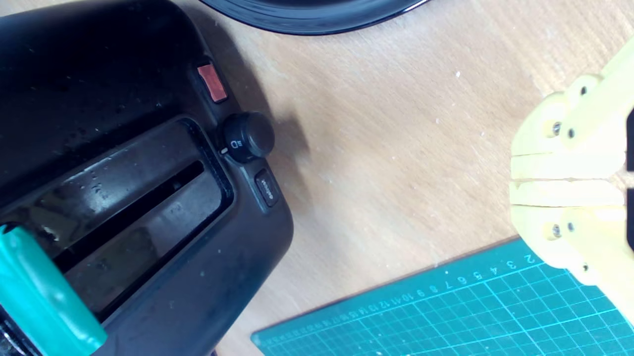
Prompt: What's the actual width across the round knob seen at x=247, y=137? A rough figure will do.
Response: 4 centimetres

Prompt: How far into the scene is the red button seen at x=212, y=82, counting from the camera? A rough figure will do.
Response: 26 centimetres

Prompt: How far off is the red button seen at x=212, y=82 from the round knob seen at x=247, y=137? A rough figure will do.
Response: 5 centimetres

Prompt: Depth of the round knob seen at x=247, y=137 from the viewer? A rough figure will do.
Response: 25 centimetres

